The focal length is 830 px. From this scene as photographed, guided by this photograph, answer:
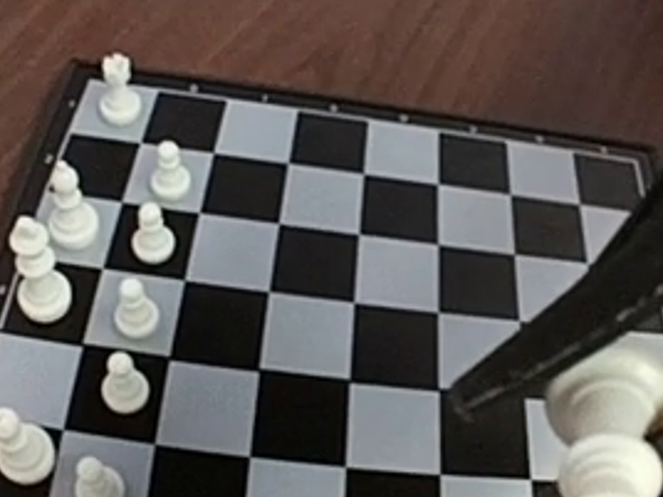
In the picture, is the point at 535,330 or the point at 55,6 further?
the point at 55,6

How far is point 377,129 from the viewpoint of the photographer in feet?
1.181

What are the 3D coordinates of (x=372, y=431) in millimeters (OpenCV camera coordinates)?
(13, 62, 278)

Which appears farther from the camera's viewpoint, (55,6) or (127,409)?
(55,6)

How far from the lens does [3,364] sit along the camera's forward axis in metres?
0.277

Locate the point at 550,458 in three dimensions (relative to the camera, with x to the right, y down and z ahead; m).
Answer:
(0.074, 0.074, 0.277)

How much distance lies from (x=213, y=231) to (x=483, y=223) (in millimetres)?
109

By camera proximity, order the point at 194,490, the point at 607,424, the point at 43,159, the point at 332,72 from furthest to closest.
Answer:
the point at 332,72 → the point at 43,159 → the point at 194,490 → the point at 607,424

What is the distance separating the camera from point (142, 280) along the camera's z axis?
11.94 inches

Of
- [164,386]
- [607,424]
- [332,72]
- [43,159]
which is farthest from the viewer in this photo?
[332,72]

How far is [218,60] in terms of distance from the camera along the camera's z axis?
399mm

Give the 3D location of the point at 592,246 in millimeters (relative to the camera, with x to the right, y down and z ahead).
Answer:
(108, 0, 335)

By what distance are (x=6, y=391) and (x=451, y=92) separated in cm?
25.2

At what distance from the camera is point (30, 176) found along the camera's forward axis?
1.067ft

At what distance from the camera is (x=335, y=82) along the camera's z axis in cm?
39.9

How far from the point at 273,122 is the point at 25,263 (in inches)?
5.19

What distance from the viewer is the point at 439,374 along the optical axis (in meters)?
0.294

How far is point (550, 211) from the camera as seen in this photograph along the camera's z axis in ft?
1.128

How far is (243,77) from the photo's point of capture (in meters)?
0.394

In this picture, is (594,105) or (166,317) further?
(594,105)

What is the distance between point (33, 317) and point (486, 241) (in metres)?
0.177

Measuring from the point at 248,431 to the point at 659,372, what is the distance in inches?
7.34

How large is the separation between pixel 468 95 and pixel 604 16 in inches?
4.93
